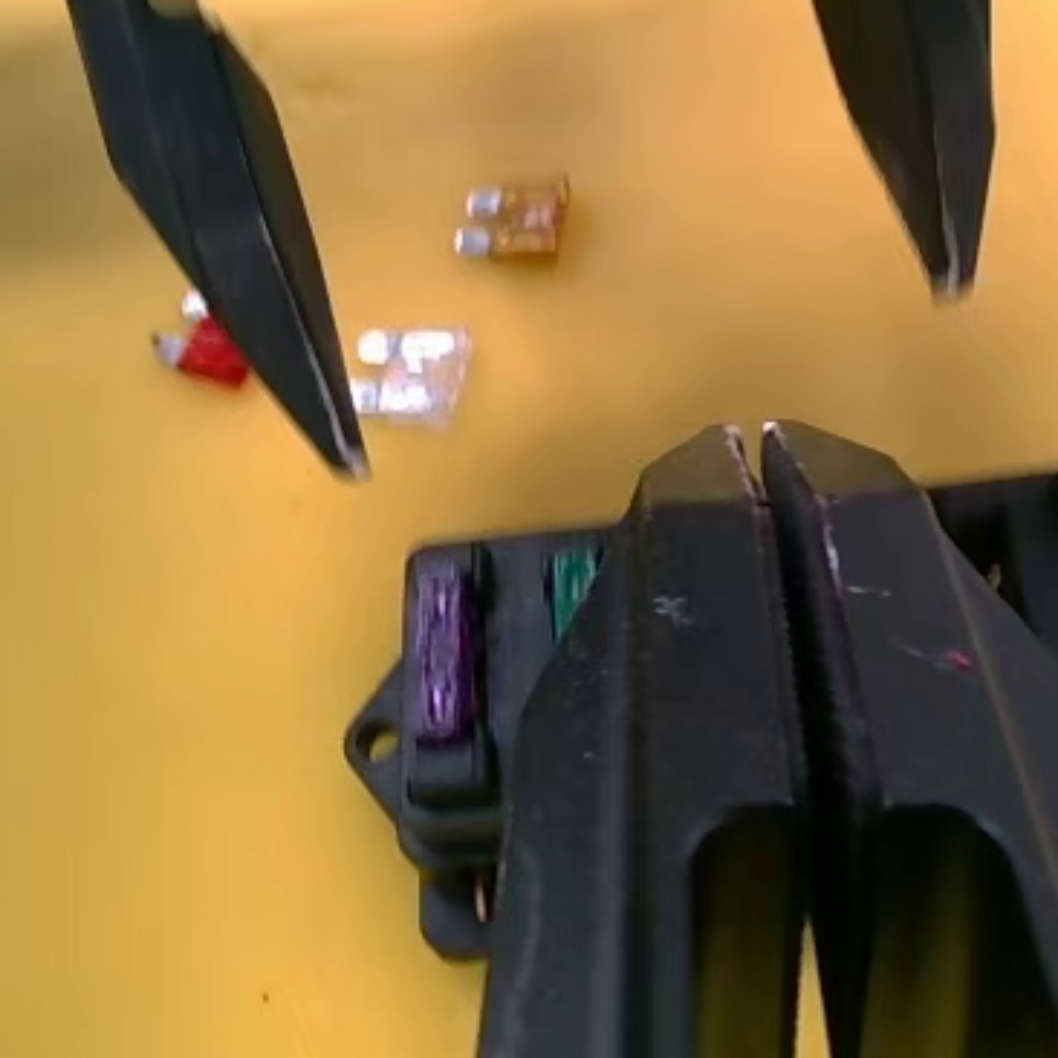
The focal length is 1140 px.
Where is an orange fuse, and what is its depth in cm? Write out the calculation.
Pixel: (515, 218)
Endpoints: (463, 219), (562, 219)
Apparent size = 562 - 463 = 99 px
Physical size ≈ 1.8 cm
Depth = focal length × physical size / apparent size = 1140 × 1.8 / 99 = 20.7 cm
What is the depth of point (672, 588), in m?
0.069
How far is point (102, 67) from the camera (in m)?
0.120
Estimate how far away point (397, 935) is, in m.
0.128
